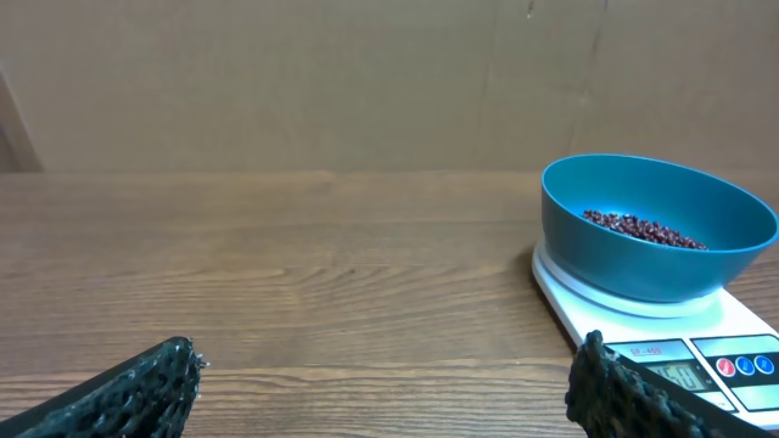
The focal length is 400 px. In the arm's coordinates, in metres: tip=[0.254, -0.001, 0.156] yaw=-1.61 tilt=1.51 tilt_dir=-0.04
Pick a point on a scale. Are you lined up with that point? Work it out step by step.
Scale: pixel (699, 340)
Spot straight below the gripper: below the picture
Offset right in the picture: about 0.235 m
Offset up in the picture: about 0.144 m
Picture right, in the arm's axes = (cos(yaw), sin(yaw)) = (cos(-1.61), sin(-1.61)) = (-0.039, -0.999)
Picture up, in the arm's axes = (-sin(yaw), cos(yaw)) = (0.999, -0.039)
Move = offset right * picture right + offset up * picture up = 0.235 * (-0.039, -0.999) + 0.144 * (0.999, -0.039) = (0.135, -0.240) m
Target = tip + move = (0.254, -0.001) + (0.135, -0.240) = (0.389, -0.241) m
Distance to move = sqrt(0.135^2 + (-0.240)^2) = 0.275 m
Lined up (within 0.02 m)? 0.275 >= 0.02, so no
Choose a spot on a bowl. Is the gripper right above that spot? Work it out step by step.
Bowl: pixel (653, 189)
Spot straight below the gripper: below the picture
Offset right in the picture: about 0.258 m
Offset up in the picture: about 0.283 m
Picture right, in the arm's axes = (cos(yaw), sin(yaw)) = (cos(-1.61), sin(-1.61)) = (-0.039, -0.999)
Picture up, in the arm's axes = (-sin(yaw), cos(yaw)) = (0.999, -0.039)
Move = offset right * picture right + offset up * picture up = 0.258 * (-0.039, -0.999) + 0.283 * (0.999, -0.039) = (0.273, -0.269) m
Target = tip + move = (0.254, -0.001) + (0.273, -0.269) = (0.527, -0.270) m
Distance to move = sqrt(0.273^2 + (-0.269)^2) = 0.383 m
Lined up (within 0.02 m)? 0.383 >= 0.02, so no
